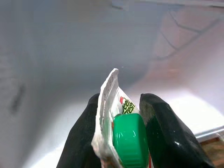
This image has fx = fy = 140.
Question: Next: the spot at pixel [111, 134] or the spot at pixel [149, 57], which is closer to the camera? Answer in a sentence.
Answer: Measured from the camera, the closer of the spot at pixel [111, 134] and the spot at pixel [149, 57] is the spot at pixel [111, 134].

Question: How far from the camera would you say the spot at pixel [170, 64] is? Measure in cm. Answer in a sentence.
Answer: Relative to the camera, the spot at pixel [170, 64] sits at a depth of 36.6 centimeters.

Question: How far away does the spot at pixel [38, 162] sit from the point where this was shot? Measure in cm. Answer in a sentence.
Answer: The spot at pixel [38, 162] has a depth from the camera of 17.5 centimeters.

Question: Compare the depth of the spot at pixel [82, 126] and the spot at pixel [115, 112]. Which is farther? Answer in a sentence.
Answer: Between the spot at pixel [82, 126] and the spot at pixel [115, 112], the more distant from the lens is the spot at pixel [115, 112].

Question: distance from the spot at pixel [38, 162] to the green cap at pixel [128, 141]? Measure in cm. Answer in a sentence.
Answer: The distance from the spot at pixel [38, 162] to the green cap at pixel [128, 141] is 16.1 centimeters.

Question: What's the straight distance from the spot at pixel [135, 162] over to the spot at pixel [115, 112]? Measure in cm. Answer in a sentence.
Answer: The actual distance between the spot at pixel [135, 162] and the spot at pixel [115, 112] is close to 3.0 centimeters.

Question: From the camera, how far is the green cap at pixel [128, 141]? Measure in cm. Answer in a sentence.
Answer: In camera coordinates, the green cap at pixel [128, 141] has a depth of 6.8 centimeters.

